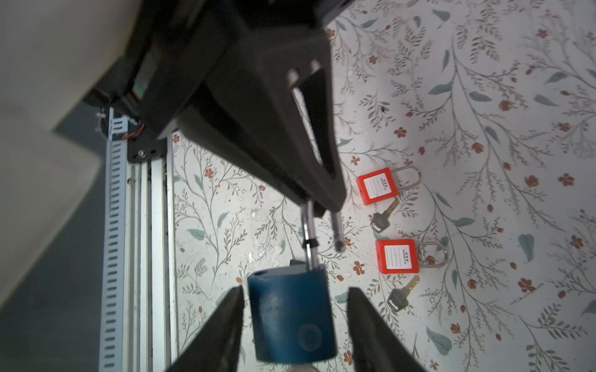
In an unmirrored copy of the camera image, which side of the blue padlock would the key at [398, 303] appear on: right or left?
right
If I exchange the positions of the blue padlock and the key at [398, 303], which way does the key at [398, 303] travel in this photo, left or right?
left
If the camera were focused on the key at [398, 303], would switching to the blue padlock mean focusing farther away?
no
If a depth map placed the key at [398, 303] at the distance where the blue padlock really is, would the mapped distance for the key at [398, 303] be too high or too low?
too low
